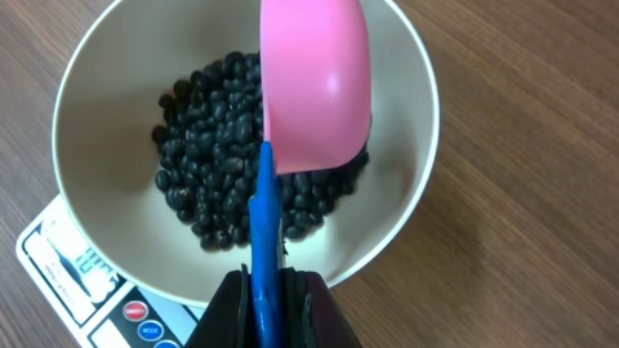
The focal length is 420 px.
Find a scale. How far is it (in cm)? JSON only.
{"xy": [130, 328], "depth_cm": 23.4}
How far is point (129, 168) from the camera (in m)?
0.225
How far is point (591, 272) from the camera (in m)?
0.237
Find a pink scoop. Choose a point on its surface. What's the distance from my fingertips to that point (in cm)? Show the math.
Where the fingertips would meet: at (275, 293), depth ~ 9.5 cm
Pink scoop: at (316, 84), depth ~ 12.4 cm
Forward = object depth - fingertip depth = 12.4 - 9.5 = 2.9 cm
Right of the fingertips ~ 1.2 cm
Down from the fingertips ~ -5.1 cm
Total distance = sqrt(forward**2 + right**2 + down**2) = sqrt(2.9**2 + 1.2**2 + (-5.1)**2) = 6.0 cm
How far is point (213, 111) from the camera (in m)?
0.238
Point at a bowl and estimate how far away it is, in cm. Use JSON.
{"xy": [185, 16], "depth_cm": 22.9}
